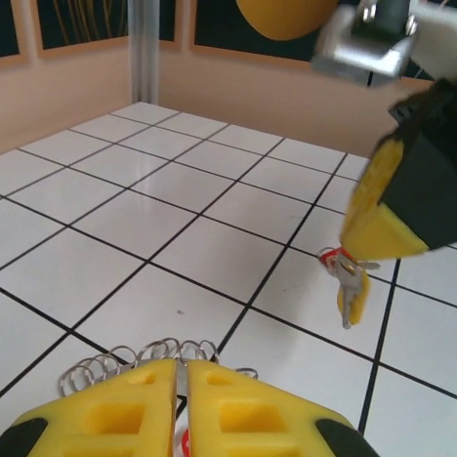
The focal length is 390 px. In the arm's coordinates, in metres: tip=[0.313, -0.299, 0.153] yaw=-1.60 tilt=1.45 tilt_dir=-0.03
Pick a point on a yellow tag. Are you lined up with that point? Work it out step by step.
Yellow tag: at (358, 302)
Going straight down, the gripper lands: below the image
Gap right in the image ≈ 0.104 m
Gap up in the image ≈ 0.104 m
Image right, in the arm's axes = (cos(yaw), sin(yaw)) = (cos(-1.60), sin(-1.60)) = (-0.029, -1.000)
Image up, in the arm's axes = (-sin(yaw), cos(yaw)) = (1.000, -0.029)
Move = gap right × image right + gap up × image up = 0.104 × (-0.029, -1.000) + 0.104 × (1.000, -0.029) = (0.101, -0.107) m
New position = tip + move = (0.313, -0.299) + (0.101, -0.107) = (0.414, -0.406) m
Length of the move = √(0.101² + (-0.107)²) = 0.147 m
Lined up (within 0.02 m)? 0.147 ≥ 0.02, so no
